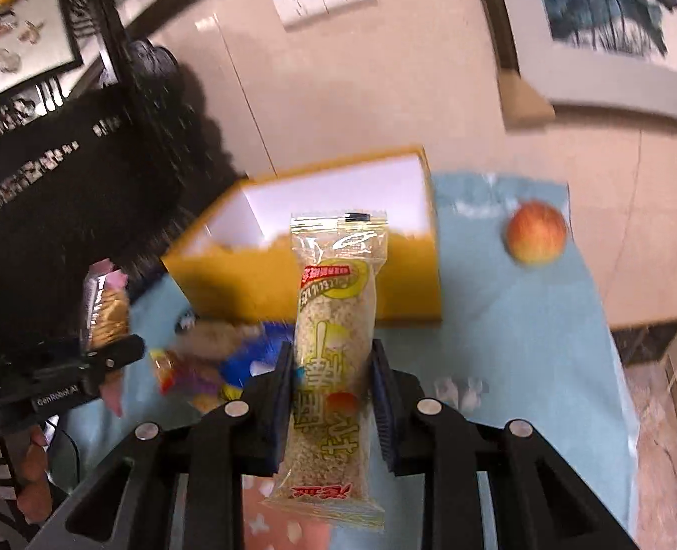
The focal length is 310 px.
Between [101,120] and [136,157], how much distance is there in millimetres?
119

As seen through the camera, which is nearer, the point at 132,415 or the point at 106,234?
the point at 132,415

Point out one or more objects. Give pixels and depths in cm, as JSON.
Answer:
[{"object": "light-blue tablecloth", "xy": [512, 355], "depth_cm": 25.4}]

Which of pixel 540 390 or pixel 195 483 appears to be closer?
pixel 195 483

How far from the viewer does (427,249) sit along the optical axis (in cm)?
24.7

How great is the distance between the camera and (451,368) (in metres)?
0.269

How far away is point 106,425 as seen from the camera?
29.3 cm

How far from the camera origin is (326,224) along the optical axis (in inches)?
5.26

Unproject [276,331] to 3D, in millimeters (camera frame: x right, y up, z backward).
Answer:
(-70, -64, -342)

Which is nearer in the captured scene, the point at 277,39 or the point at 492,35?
the point at 492,35

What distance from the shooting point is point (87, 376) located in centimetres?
11.7

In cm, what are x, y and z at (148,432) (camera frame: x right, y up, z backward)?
(-5.0, -4.2, -6.2)

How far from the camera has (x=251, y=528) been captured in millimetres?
189

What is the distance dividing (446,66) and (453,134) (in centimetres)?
12.7

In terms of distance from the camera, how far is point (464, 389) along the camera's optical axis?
248 mm

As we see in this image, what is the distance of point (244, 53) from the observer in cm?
45.9

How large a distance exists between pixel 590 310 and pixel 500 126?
1.183ft

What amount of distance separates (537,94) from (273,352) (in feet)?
1.705
